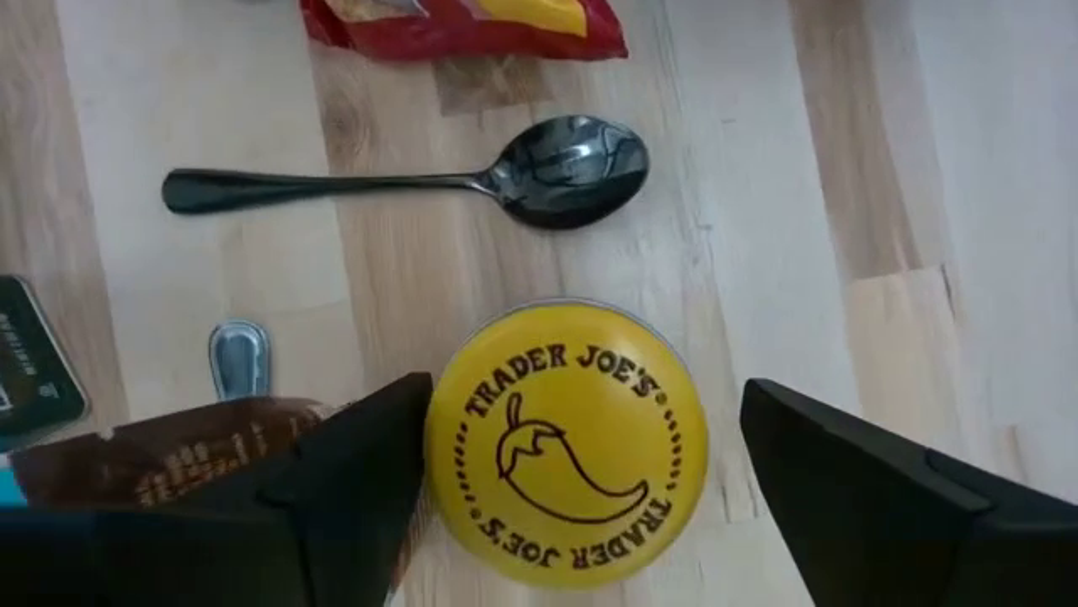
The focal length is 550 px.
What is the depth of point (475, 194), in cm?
20.0
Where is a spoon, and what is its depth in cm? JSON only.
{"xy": [566, 174], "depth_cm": 18.0}
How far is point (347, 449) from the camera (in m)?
0.07
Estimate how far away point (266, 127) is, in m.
0.20
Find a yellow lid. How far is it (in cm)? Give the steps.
Pixel: (566, 427)
Edges: (426, 444), (706, 444)
Size in the image = 706 − 426 = 280 px
Physical size ≈ 4.6 cm
Depth = focal length × physical size / size in the image = 550 × 4.6 / 280 = 9.0 cm
